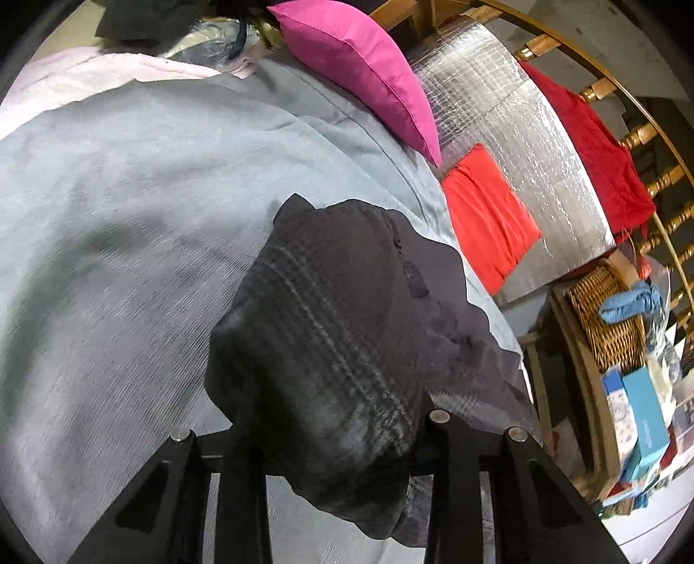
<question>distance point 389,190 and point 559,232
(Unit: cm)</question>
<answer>Roughly 78.4 centimetres in a straight line.</answer>
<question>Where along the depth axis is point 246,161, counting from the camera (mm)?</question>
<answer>Depth: 214 millimetres.</answer>
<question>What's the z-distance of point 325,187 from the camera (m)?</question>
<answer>0.292 metres or so.</answer>
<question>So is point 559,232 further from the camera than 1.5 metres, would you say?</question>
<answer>nope</answer>
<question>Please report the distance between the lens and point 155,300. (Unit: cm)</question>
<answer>11.5 centimetres from the camera.</answer>
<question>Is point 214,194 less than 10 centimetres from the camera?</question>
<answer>nope</answer>
